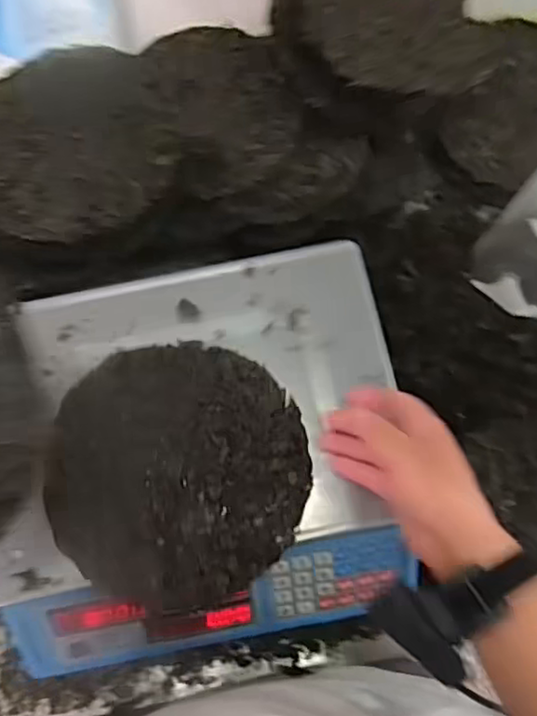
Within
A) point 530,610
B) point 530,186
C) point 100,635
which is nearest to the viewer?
point 530,610

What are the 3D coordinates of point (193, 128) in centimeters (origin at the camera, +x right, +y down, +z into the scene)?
(-7.8, -22.9, 67.9)

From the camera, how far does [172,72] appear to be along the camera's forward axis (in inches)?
27.40

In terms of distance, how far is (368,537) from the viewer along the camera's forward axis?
0.512m

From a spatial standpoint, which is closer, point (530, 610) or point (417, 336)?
point (530, 610)

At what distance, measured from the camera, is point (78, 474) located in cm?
45.5

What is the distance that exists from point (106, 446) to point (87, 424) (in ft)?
0.071

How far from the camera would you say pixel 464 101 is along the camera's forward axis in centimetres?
79.3

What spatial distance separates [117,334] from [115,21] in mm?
437

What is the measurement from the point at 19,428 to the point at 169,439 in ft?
0.480

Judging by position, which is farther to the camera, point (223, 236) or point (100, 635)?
point (223, 236)

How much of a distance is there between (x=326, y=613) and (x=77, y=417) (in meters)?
0.271

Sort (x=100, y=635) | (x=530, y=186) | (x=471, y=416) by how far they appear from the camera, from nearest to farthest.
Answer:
1. (x=100, y=635)
2. (x=530, y=186)
3. (x=471, y=416)

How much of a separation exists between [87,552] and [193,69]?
19.75 inches

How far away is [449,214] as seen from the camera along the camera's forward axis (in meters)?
0.791

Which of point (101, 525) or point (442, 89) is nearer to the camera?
point (101, 525)

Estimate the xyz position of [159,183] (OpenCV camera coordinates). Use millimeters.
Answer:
(-97, -152, 587)

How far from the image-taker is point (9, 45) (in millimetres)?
730

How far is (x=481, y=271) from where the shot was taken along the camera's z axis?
721 millimetres

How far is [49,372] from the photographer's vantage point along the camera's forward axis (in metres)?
0.497

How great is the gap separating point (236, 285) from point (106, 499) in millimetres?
201

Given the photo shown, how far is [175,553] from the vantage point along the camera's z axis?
0.443 meters

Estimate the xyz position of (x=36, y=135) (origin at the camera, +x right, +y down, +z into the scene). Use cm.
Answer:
(-21.0, -19.9, 59.6)
